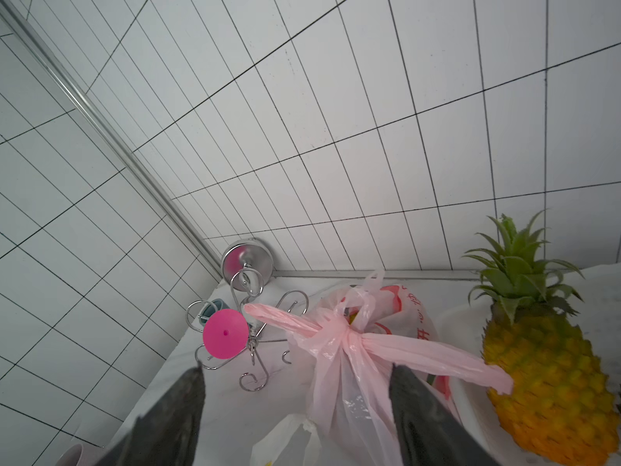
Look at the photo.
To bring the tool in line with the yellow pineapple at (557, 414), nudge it right.
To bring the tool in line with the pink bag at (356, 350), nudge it right.
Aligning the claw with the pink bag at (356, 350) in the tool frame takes 6.2 cm to the right and 13.8 cm down.
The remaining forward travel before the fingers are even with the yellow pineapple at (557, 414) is 8.4 cm.
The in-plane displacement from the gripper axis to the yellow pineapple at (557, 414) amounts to 24.0 cm to the right and 15.9 cm down.
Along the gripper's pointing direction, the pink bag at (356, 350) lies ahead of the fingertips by 13.2 cm.
